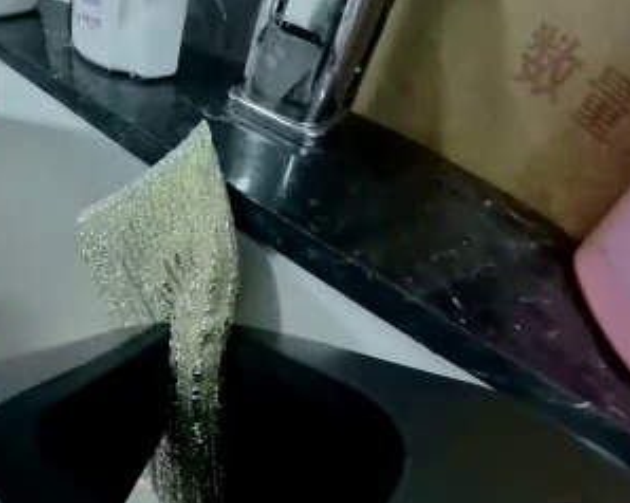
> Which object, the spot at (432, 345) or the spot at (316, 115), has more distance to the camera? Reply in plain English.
The spot at (316, 115) is farther.
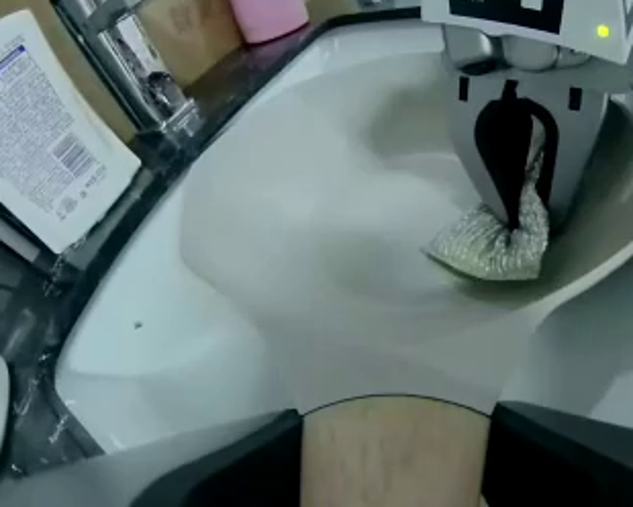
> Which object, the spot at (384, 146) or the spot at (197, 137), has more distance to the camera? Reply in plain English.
The spot at (384, 146) is farther.
